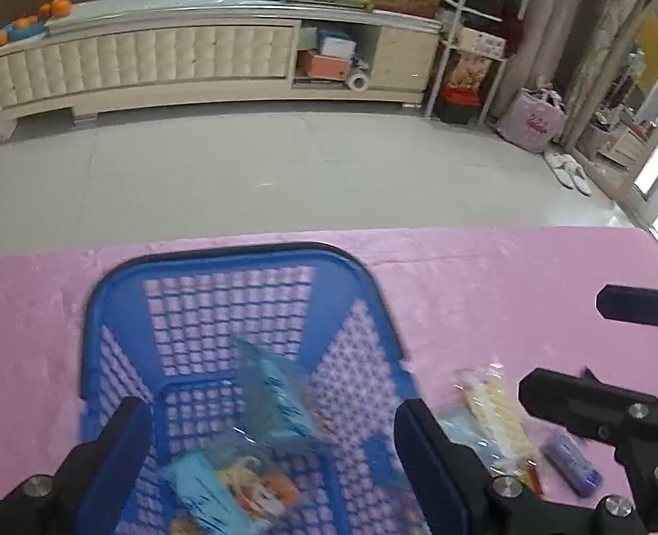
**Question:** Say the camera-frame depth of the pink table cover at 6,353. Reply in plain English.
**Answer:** It's 27.1 centimeters away.

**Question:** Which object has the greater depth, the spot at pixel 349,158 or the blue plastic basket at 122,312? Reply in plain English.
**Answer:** Looks like the spot at pixel 349,158.

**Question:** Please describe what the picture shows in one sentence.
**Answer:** The picture shows black gripper parts above a pink-covered surface holding a container with small packets inside and more packets beside it, with a tiled floor and a long pale cabinet in the background.

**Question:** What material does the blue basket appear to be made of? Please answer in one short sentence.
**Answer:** The blue basket appears to be made of plastic.

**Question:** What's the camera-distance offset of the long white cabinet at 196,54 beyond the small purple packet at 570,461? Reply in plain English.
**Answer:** 88.1 centimeters farther.

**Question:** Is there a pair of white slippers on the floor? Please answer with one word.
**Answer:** Yes

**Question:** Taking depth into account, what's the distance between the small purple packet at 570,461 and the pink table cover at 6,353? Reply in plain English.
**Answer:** About 50.6 centimeters, straight-line.

